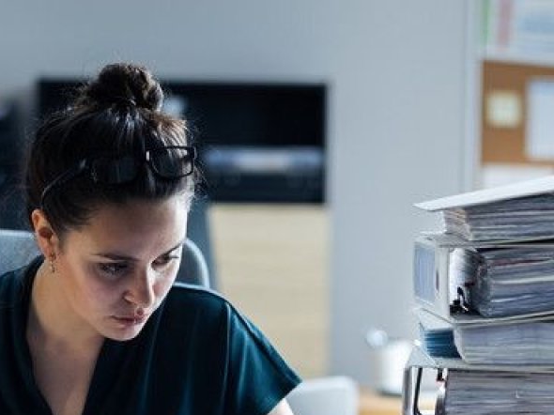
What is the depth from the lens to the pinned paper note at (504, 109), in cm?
455.5
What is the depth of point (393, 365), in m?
4.008
